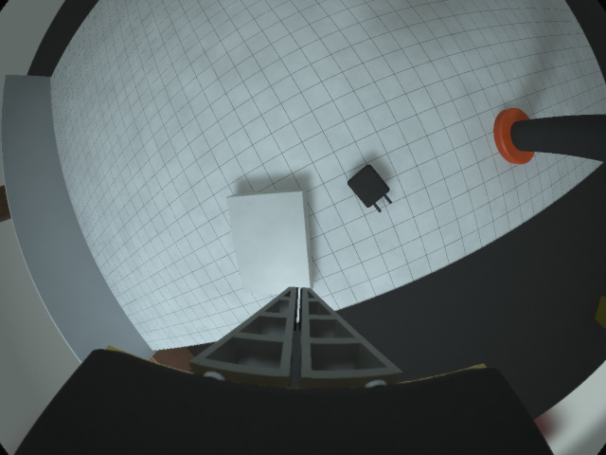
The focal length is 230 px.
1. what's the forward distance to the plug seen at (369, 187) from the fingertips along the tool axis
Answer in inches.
7.9in
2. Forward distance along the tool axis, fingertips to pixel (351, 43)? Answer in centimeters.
23.0cm
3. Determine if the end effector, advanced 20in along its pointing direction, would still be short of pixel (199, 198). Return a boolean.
False
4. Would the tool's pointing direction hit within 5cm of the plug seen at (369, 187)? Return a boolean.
False
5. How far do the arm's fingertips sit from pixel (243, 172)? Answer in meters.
0.275m
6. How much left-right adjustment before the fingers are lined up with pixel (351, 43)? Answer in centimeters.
6.9cm to the right
